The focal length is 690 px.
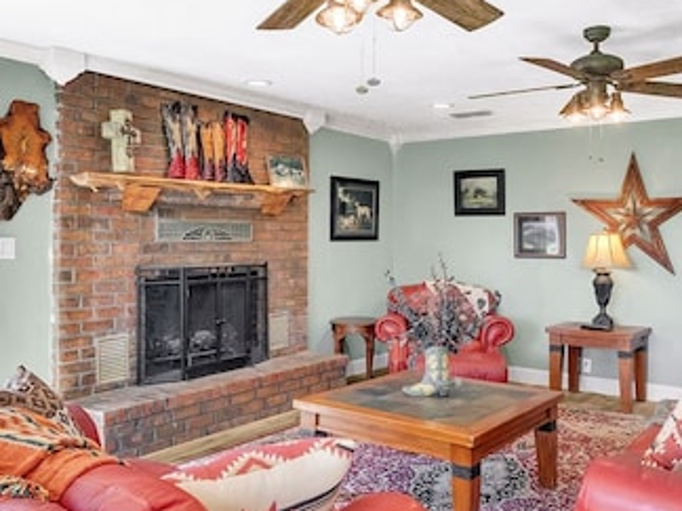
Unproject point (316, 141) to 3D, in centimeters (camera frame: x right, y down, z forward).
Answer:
(-19, -96, 593)

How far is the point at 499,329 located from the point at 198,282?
2183mm

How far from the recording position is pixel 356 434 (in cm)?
305

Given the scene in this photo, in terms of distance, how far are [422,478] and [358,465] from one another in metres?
0.37

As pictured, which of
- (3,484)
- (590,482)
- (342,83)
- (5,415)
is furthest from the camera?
(342,83)

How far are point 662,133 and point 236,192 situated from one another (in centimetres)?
330

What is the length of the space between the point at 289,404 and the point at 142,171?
188 centimetres

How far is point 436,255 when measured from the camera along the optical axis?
6.59 meters

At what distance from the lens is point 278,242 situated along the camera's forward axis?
5532 millimetres

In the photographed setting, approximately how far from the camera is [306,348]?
5794mm

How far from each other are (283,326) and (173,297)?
43.2 inches

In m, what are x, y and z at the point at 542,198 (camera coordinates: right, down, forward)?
(1.75, -0.49, 5.91)

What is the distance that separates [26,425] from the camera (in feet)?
4.61

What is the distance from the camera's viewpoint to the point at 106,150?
4367mm

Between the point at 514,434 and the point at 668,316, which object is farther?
the point at 668,316

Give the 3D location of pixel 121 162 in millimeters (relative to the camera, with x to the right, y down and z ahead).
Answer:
(-1321, -555, 4313)

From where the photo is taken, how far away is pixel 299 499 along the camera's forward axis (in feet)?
4.72

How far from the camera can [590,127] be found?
18.5ft

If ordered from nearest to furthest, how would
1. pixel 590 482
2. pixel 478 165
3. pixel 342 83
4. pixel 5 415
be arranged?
pixel 5 415 < pixel 590 482 < pixel 342 83 < pixel 478 165

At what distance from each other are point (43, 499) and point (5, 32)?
325cm

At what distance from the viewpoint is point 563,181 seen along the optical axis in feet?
19.0

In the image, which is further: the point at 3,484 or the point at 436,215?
the point at 436,215

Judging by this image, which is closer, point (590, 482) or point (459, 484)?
point (590, 482)
